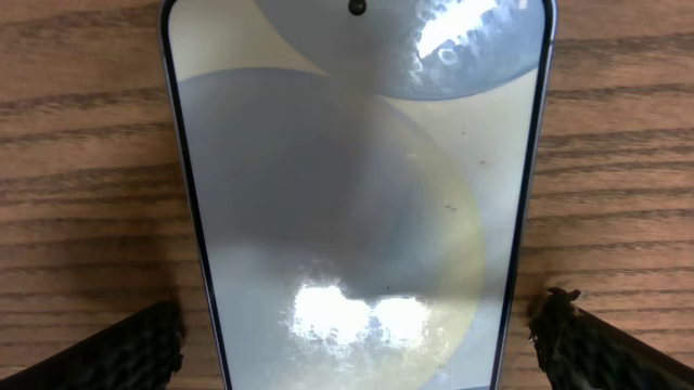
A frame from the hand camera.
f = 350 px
wrist camera vertical offset from the gripper axis to the phone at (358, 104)
1) down by 0.06 m
2) up by 0.06 m
2
Can you tell how far the phone is from the camera?
1) 0.15 m
2) 0.07 m
2
